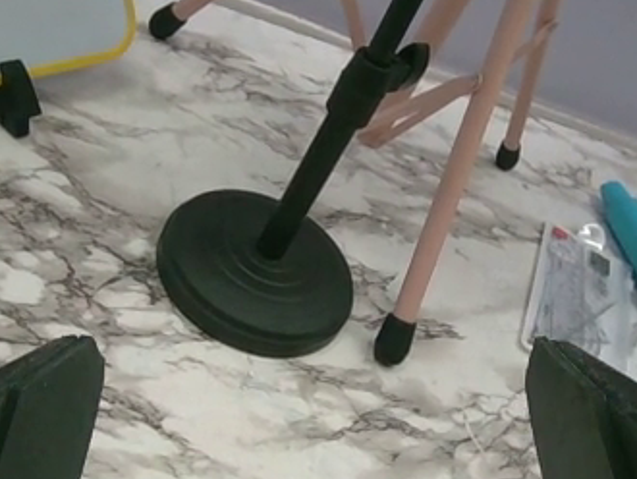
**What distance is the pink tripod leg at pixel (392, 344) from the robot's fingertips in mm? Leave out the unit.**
266

